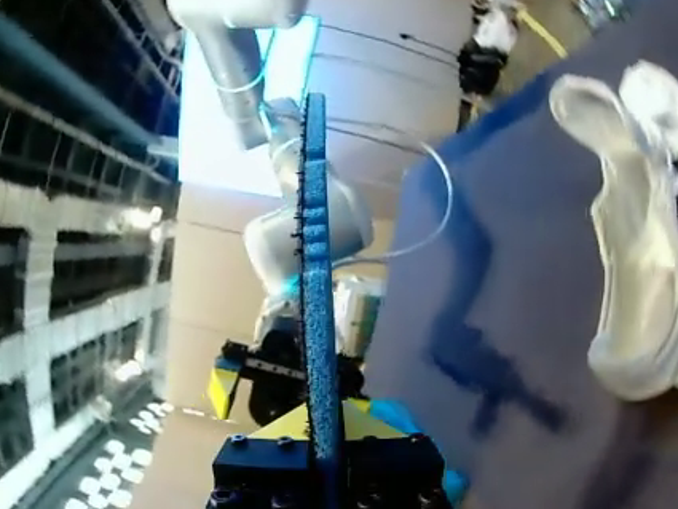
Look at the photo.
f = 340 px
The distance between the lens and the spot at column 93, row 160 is 4.33 metres.
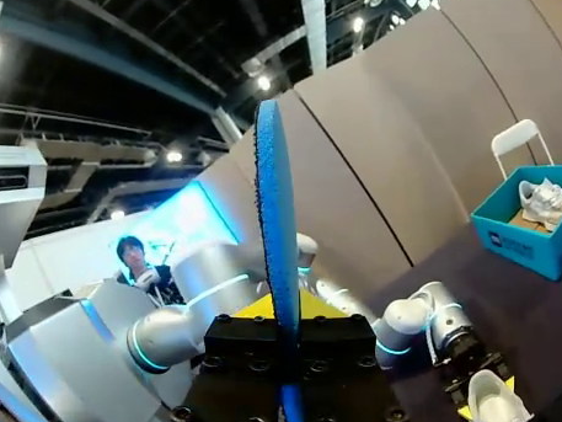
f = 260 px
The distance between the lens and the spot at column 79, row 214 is 4.50 metres.
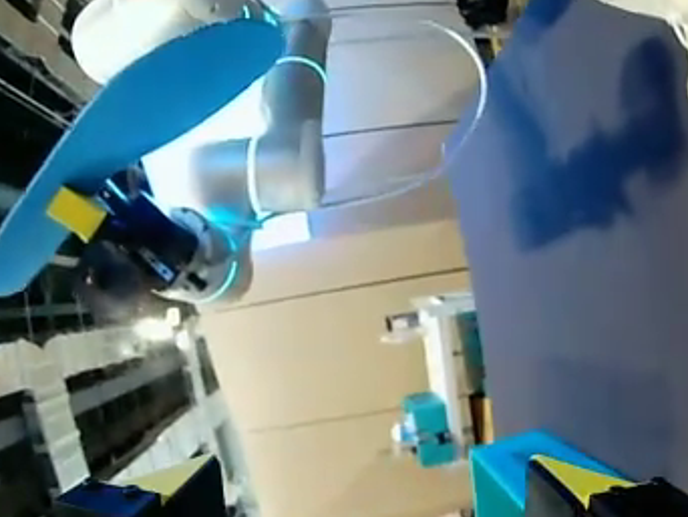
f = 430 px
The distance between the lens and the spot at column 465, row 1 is 2.01 metres.
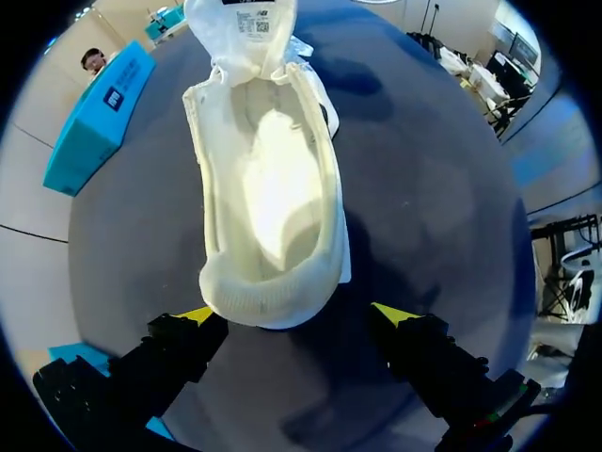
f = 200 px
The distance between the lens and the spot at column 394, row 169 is 0.18 metres.
